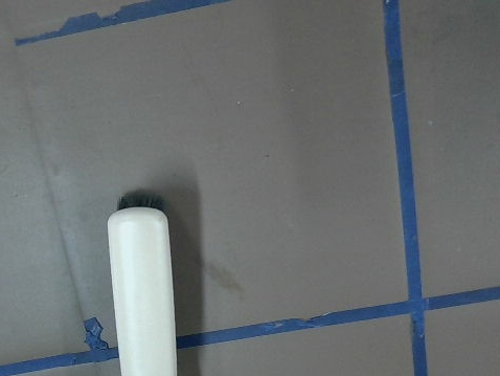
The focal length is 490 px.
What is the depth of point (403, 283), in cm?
35.2
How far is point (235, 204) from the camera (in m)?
0.34
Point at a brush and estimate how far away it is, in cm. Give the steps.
Position in the image: (138, 236)
Edges: (118, 350), (174, 345)
Size in the image = √((174 − 118)² + (350 − 345)²) = 56 px
Real size ≈ 3.7 cm
Distance = focal length × real size ÷ size in the image = 490 × 3.7 ÷ 56 = 32.4 cm
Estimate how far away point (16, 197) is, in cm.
35.0
